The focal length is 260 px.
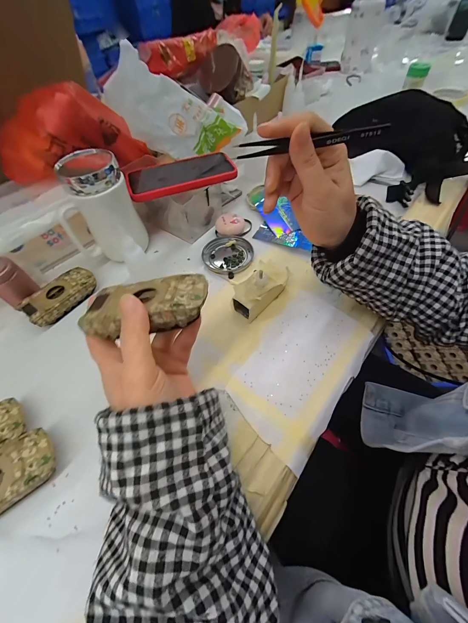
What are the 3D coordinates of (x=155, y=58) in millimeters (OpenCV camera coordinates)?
(-159, -512, 521)

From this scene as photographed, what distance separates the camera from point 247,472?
236mm

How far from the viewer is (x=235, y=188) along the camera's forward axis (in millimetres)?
504

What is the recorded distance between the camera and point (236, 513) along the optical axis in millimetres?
186

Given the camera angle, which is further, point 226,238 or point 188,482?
point 226,238

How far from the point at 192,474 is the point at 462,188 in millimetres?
625

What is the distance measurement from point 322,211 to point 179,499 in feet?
0.797

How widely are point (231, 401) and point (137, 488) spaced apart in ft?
0.461

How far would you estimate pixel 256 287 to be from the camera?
12.86 inches

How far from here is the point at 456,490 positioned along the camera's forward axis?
192mm

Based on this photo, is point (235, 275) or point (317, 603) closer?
point (317, 603)

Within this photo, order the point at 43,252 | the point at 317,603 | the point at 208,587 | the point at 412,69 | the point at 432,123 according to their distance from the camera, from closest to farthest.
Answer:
the point at 208,587 < the point at 317,603 < the point at 43,252 < the point at 432,123 < the point at 412,69

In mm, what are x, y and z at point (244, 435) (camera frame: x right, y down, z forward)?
(11, 124, 258)

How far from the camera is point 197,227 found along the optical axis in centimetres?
43.3

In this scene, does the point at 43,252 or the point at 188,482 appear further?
the point at 43,252

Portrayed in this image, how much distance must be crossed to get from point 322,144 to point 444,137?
1.593 ft

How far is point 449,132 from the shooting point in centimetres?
49.7

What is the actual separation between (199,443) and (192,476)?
1.9cm

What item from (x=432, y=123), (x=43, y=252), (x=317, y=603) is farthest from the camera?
(x=432, y=123)

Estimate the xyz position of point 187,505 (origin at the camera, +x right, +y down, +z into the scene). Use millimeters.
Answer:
(-26, 110, 146)

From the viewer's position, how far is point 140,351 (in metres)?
0.174

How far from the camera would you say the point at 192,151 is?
1.562 ft

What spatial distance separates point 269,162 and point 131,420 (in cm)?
23.3
